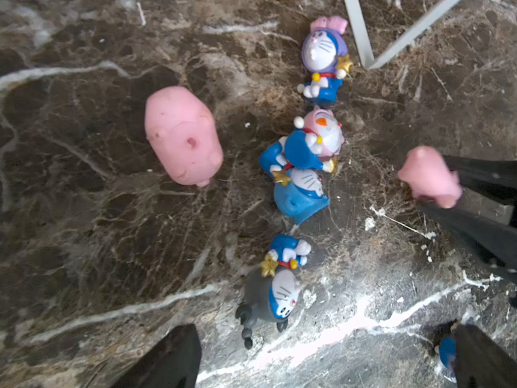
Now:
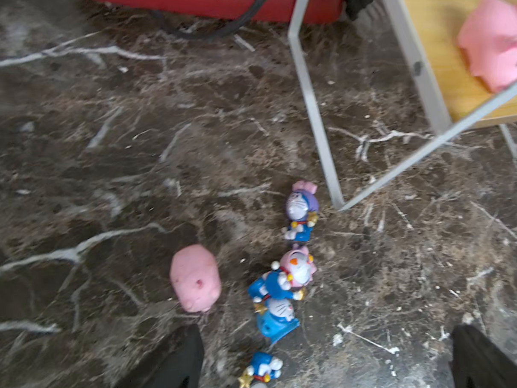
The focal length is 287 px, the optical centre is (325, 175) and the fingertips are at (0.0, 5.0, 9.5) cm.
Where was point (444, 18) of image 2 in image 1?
out of view
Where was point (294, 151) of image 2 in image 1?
out of view
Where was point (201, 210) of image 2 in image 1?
[180, 50]
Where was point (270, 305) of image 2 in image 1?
[294, 176]
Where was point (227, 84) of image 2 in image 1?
out of view
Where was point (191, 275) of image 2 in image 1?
[178, 129]
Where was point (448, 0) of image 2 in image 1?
out of view
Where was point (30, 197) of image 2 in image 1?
out of view
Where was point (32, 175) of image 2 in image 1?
out of view
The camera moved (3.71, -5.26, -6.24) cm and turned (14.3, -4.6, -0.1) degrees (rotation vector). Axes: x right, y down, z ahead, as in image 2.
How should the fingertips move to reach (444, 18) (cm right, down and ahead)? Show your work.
In image 1: out of view, so can't triangulate
Estimated depth ≈ 17.5 cm
Right of the camera ≈ 7.3 cm
Down from the camera ≈ -9.0 cm
Offset = (right, down, depth) - fingertips = (7.3, -9.0, 17.5) - (0.0, 5.0, 9.5) = (7.3, -14.0, 8.0) cm
Between the fingers? no
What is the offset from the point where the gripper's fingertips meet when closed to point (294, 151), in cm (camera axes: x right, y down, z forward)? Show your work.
In image 1: out of view, so can't triangulate
Estimated depth ≈ 29.5 cm
Right of the camera = (x - centre x) × depth / focal length = (294 - 325) × 29.5 / 287 = -3.2 cm
Down from the camera = (y - centre y) × depth / focal length = (151 - 175) × 29.5 / 287 = -2.5 cm
Offset = (right, down, depth) - fingertips = (-3.2, -2.5, 29.5) - (0.0, 5.0, 9.5) = (-3.2, -7.5, 20.0) cm
Between the fingers? no
